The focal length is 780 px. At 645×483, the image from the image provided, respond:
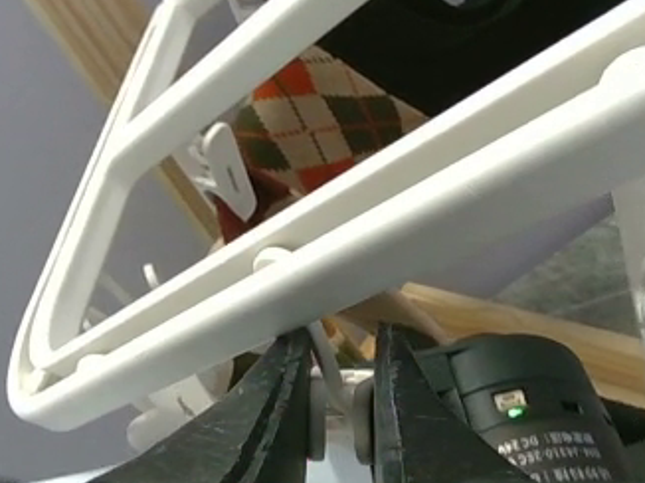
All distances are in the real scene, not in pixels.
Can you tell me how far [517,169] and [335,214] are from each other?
37mm

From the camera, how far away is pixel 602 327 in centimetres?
62.4

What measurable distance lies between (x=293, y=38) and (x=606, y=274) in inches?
20.73

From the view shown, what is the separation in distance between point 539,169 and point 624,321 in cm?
56.5

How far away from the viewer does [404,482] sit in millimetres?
79

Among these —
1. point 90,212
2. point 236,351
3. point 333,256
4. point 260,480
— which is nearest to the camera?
point 260,480

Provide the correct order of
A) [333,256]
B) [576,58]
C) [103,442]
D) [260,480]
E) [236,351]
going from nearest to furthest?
[260,480] < [576,58] < [333,256] < [236,351] < [103,442]

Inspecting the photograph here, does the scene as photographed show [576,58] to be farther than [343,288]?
No

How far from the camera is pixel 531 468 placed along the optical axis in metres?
0.17

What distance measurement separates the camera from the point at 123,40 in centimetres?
42.6

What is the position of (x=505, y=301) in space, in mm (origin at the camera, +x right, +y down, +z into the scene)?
(165, 54, 691)

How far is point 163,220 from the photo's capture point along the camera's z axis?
22.71 inches

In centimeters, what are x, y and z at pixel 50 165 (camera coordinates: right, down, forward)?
(-17.7, -5.0, 51.9)

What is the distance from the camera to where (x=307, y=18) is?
0.20 m

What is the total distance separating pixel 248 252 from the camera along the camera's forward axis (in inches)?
5.63

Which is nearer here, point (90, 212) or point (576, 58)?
point (576, 58)

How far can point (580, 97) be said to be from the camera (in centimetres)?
10.1

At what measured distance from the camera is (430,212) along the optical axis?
114 millimetres

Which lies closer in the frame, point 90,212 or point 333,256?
point 333,256

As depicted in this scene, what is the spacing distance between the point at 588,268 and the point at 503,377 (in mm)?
520

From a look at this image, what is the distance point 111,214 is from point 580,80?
6.85 inches

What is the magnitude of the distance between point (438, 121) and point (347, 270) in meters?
0.03

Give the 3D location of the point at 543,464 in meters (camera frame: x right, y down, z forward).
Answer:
(0.050, 0.050, 0.172)
